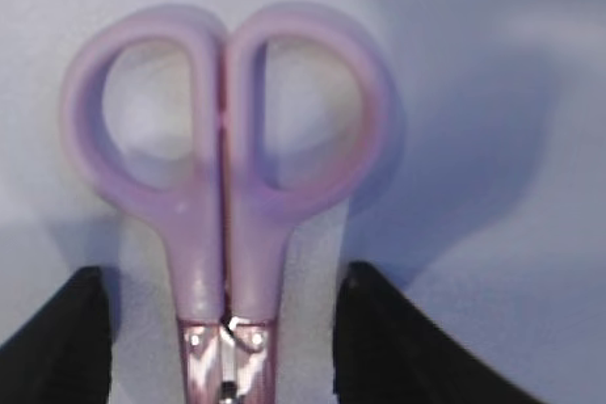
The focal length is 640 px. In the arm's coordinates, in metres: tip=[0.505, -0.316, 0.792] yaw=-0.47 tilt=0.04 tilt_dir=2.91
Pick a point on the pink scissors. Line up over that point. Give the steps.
Pink scissors: at (226, 239)
Where the gripper would land: (219, 283)
Offset right in the picture: about 0.002 m
Offset up in the picture: about 0.012 m
Picture right, in the arm's axes = (cos(yaw), sin(yaw)) = (cos(-0.47), sin(-0.47)) = (0.892, -0.453)
Picture up, in the arm's axes = (-sin(yaw), cos(yaw)) = (0.453, 0.892)
Move = offset right * picture right + offset up * picture up = 0.002 * (0.892, -0.453) + 0.012 * (0.453, 0.892) = (0.007, 0.010) m
Target = tip + move = (0.505, -0.316) + (0.007, 0.010) = (0.512, -0.306) m
Distance to move = sqrt(0.007^2 + 0.010^2) = 0.012 m
Lined up to begin with (within 0.02 m)? 0.012 < 0.02, so yes
